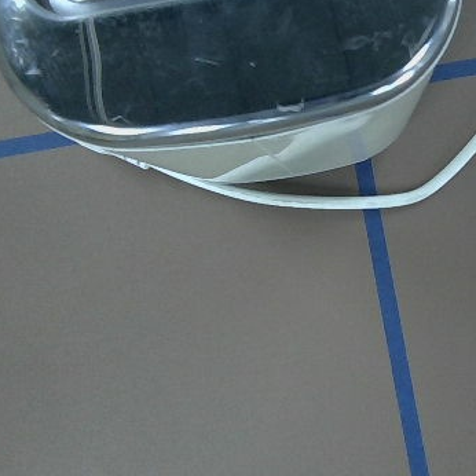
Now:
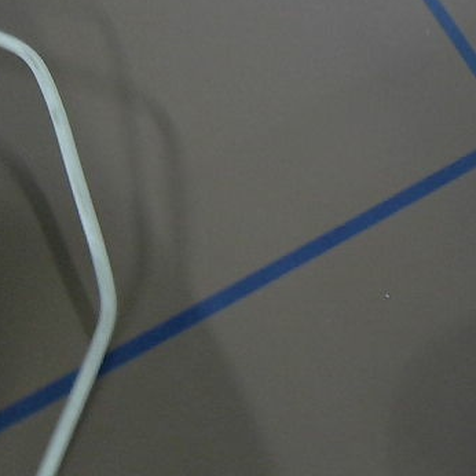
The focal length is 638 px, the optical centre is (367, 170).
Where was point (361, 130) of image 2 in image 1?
out of view
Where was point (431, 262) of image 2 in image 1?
out of view
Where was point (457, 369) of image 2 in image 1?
out of view
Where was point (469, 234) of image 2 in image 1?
out of view
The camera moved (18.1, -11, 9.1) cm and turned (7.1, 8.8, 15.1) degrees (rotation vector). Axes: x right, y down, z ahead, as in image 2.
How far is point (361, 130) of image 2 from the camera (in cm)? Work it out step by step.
Same point in image 1: out of view, so can't triangulate
Depth ≈ 34.8 cm
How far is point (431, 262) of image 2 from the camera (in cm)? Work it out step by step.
Same point in image 1: out of view, so can't triangulate
Depth ≈ 33.5 cm
